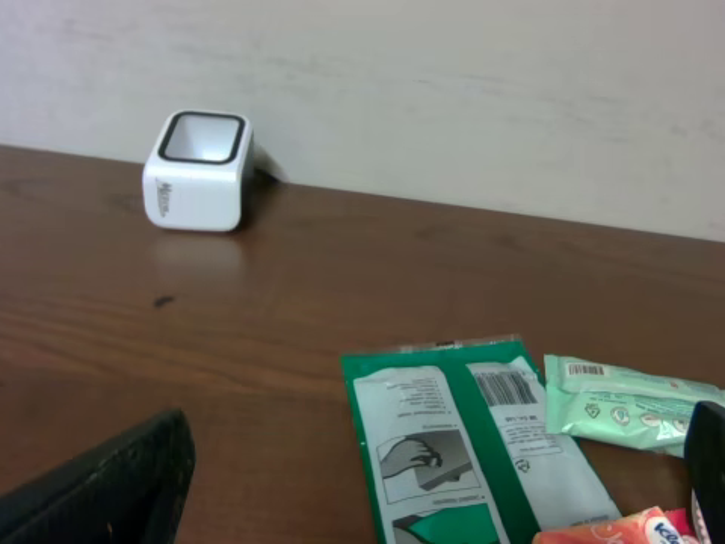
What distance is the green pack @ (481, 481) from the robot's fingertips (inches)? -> 7.5
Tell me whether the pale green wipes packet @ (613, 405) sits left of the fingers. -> No
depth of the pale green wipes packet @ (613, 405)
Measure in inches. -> 12.4
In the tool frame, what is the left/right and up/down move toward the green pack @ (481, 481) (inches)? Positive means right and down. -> [1.1, 5.6]
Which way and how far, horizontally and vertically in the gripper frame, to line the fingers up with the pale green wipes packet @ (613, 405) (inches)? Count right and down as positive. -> [4.6, 5.5]
